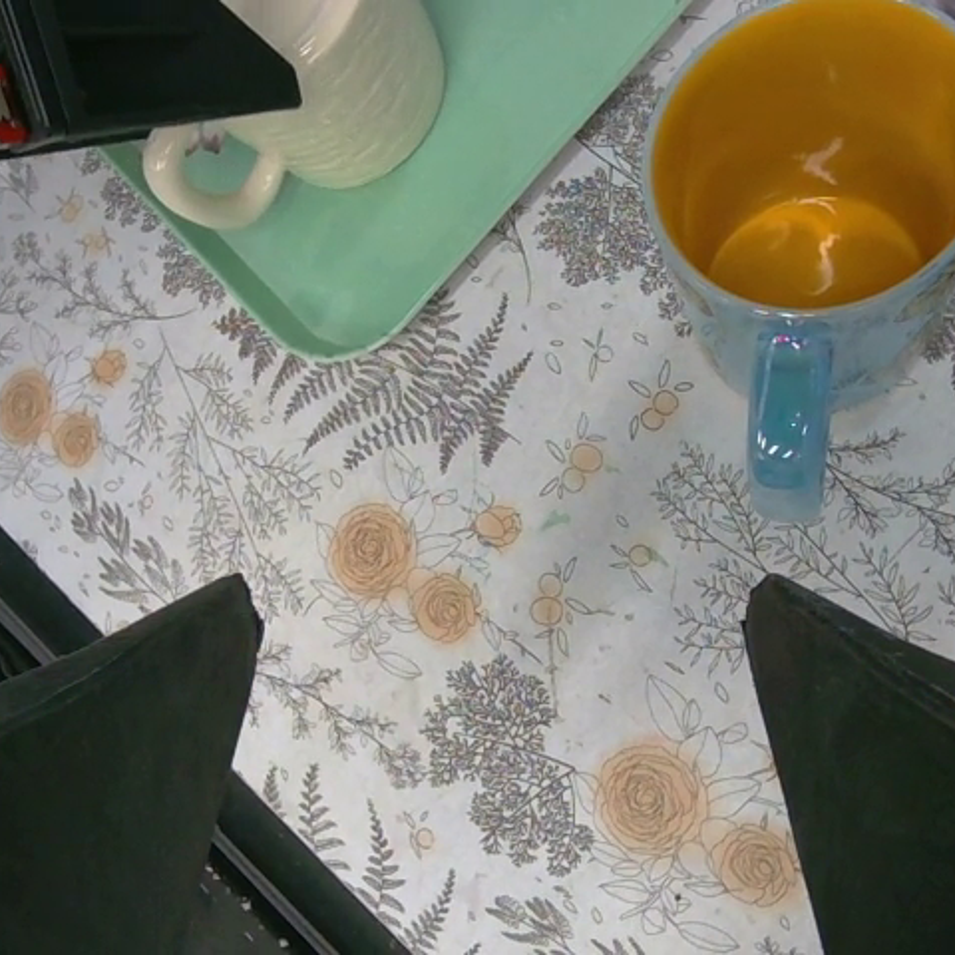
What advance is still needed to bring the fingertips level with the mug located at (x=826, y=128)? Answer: Roughly 17.1 centimetres.
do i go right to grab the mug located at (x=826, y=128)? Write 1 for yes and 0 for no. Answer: 1
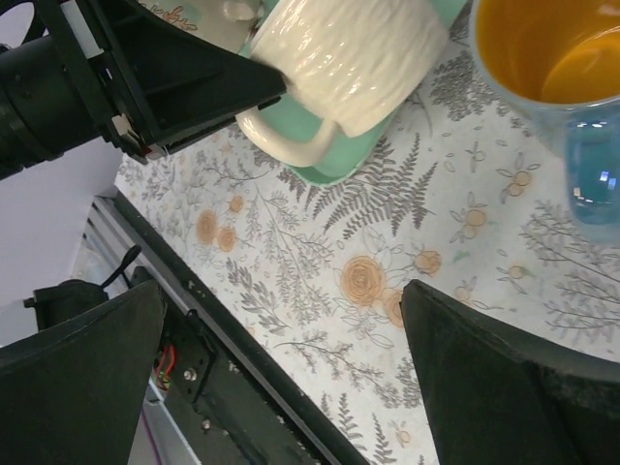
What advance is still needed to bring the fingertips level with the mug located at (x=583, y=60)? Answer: Roughly 14.7 centimetres.
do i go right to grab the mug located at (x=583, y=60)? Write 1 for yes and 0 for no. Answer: 1
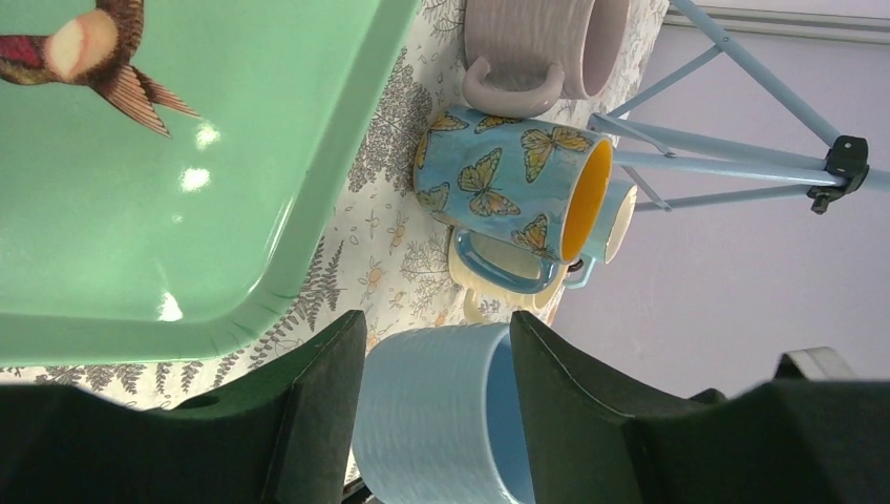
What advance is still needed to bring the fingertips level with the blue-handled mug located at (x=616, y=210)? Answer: Roughly 21.6 centimetres.
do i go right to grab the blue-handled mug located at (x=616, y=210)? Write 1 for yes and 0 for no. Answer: 1
